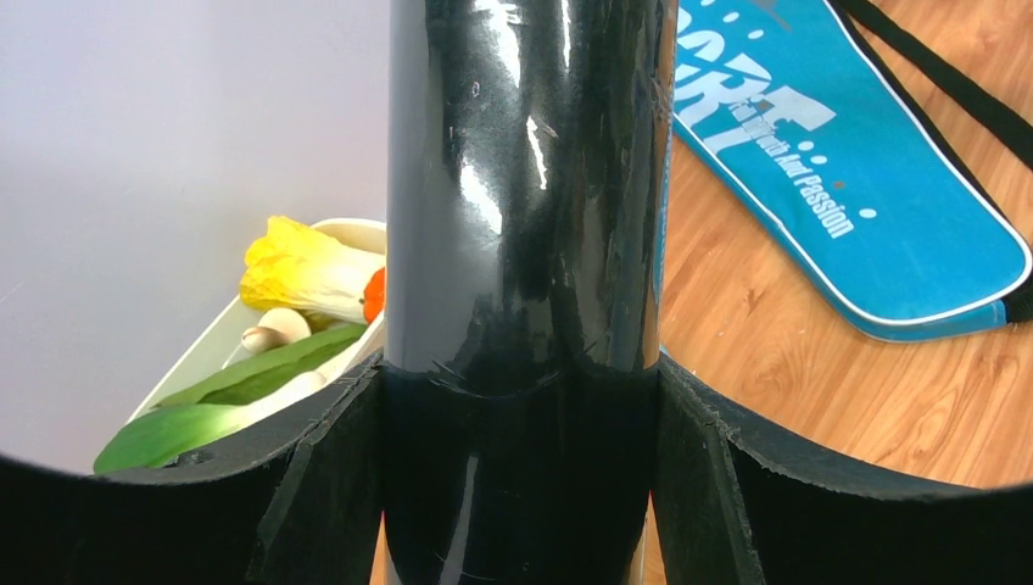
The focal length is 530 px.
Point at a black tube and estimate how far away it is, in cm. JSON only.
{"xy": [532, 78], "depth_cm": 9.4}
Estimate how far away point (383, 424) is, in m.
0.123
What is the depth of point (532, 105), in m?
0.095
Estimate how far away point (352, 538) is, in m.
0.106
